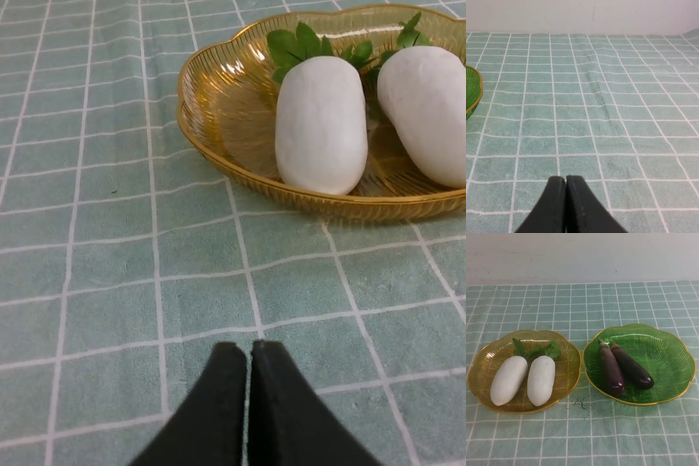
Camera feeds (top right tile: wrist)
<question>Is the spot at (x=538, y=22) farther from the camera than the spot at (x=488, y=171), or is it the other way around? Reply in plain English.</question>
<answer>Comparing the spot at (x=538, y=22) with the spot at (x=488, y=171), the object at greater depth is the spot at (x=538, y=22).</answer>
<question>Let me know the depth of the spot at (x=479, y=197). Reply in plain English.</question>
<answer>The estimated depth of the spot at (x=479, y=197) from the camera is 28.6 cm.</answer>
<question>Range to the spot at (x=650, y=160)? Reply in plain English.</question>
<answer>The scene depth at the spot at (x=650, y=160) is 35.6 cm.</answer>
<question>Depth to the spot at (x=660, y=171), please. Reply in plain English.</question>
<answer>From the lens, the spot at (x=660, y=171) is about 34.1 cm away.</answer>
